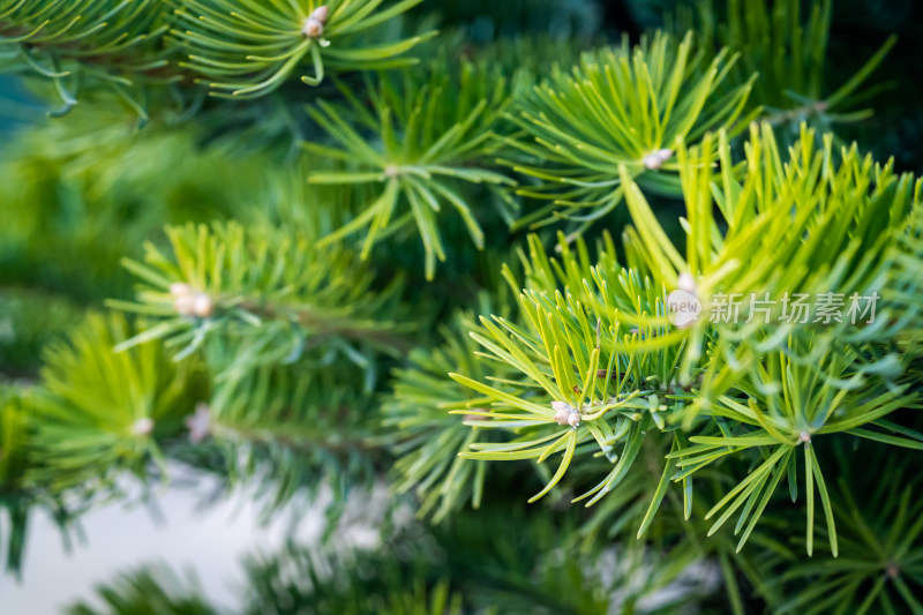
In reality, the conifer sprig @ <262, 299> is 2 inches wide.
The photo places the conifer sprig @ <262, 299> at a depth of 13 inches.
